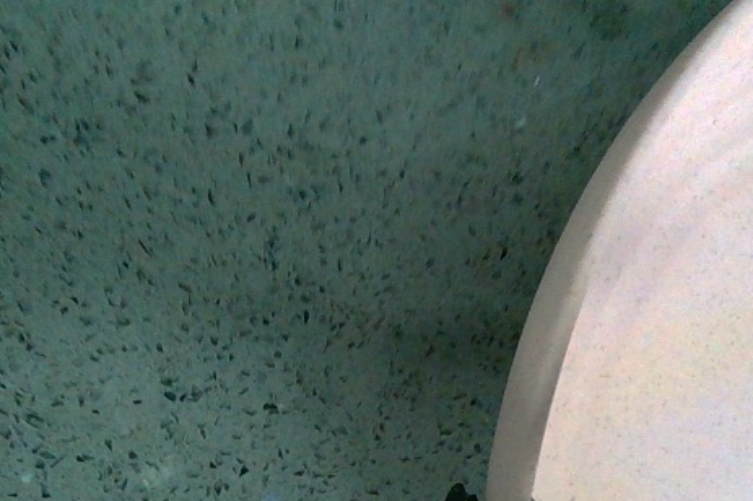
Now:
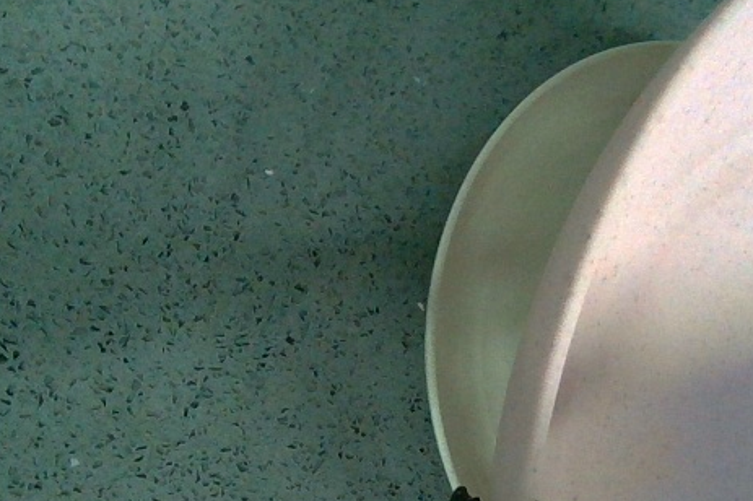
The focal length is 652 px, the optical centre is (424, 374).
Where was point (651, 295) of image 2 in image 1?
moved
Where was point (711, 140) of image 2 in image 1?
moved
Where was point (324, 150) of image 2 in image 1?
out of view
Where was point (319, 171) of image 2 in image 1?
out of view
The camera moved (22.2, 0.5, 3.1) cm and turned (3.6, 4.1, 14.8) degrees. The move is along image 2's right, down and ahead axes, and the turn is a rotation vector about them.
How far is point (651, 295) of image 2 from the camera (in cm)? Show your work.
In image 1: it moved, so can't triangulate
Depth ≈ 12.2 cm
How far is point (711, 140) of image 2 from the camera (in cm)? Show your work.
In image 1: it moved, so can't triangulate
Depth ≈ 11.8 cm
